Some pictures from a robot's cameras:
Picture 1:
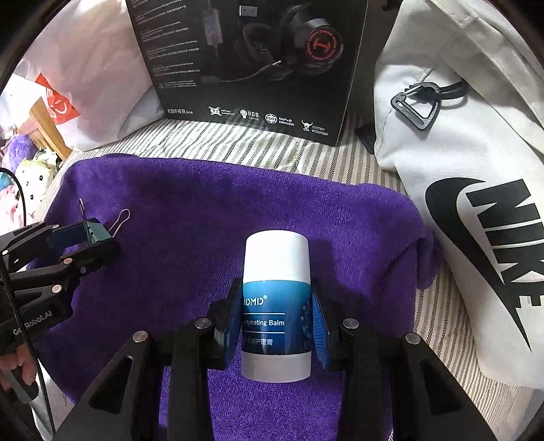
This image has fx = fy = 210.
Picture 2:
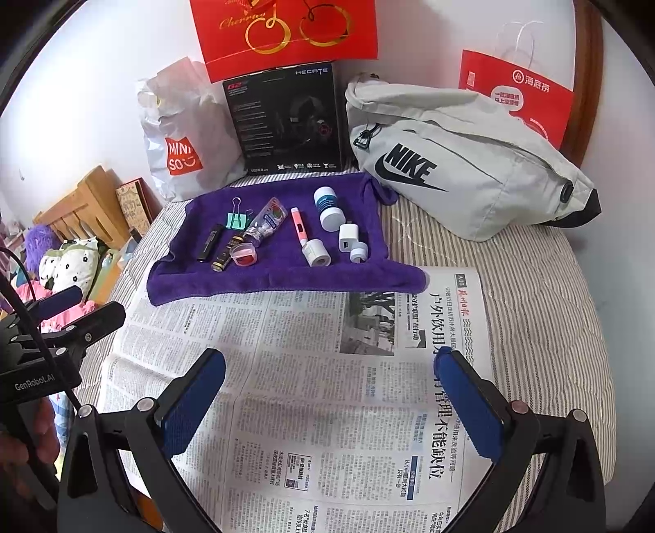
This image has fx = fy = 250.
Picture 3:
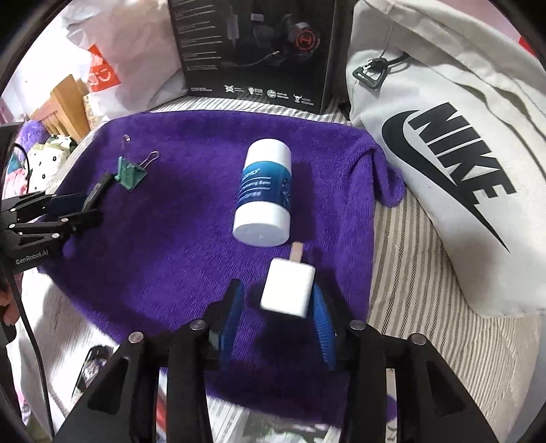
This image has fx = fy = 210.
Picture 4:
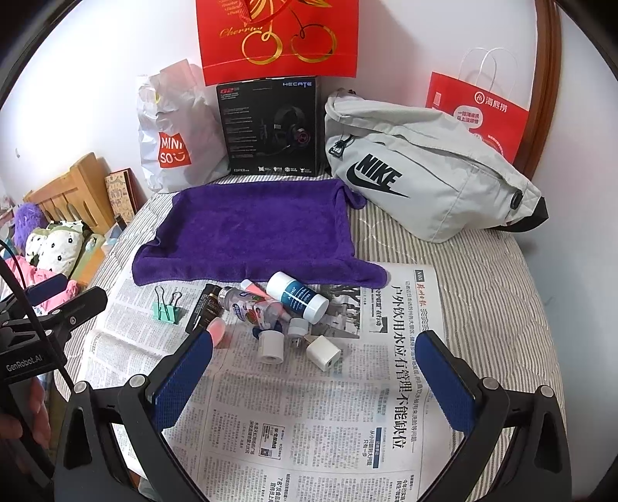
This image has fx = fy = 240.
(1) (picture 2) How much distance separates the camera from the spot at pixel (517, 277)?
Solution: 30.0 cm
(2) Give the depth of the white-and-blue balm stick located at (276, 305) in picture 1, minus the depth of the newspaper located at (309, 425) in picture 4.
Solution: -11.9 cm
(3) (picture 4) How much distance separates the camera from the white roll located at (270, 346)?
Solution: 24.4 cm
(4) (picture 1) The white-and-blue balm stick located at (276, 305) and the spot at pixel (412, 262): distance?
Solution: 7.7 cm
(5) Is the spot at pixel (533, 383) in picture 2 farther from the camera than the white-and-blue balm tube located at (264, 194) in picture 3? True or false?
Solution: true
